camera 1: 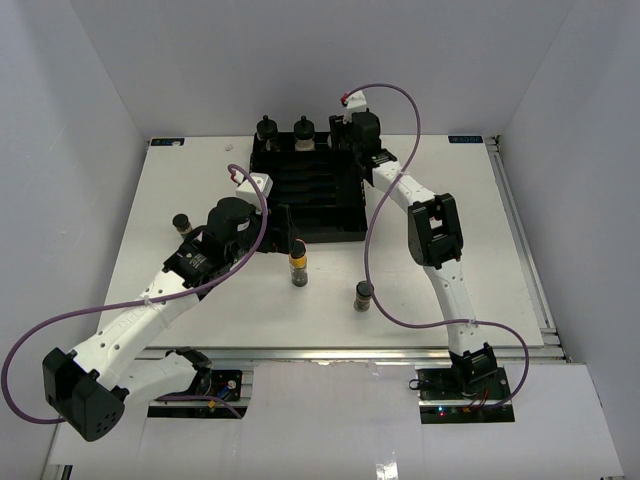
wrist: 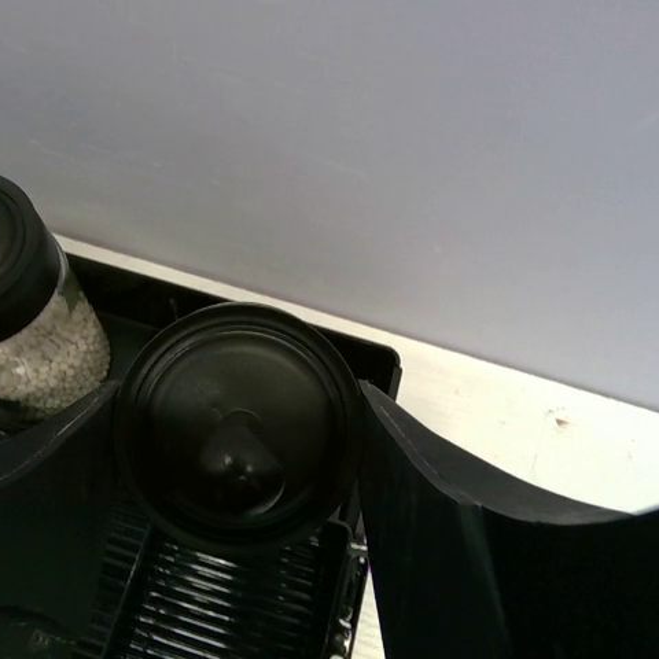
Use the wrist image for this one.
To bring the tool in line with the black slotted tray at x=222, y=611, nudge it left.
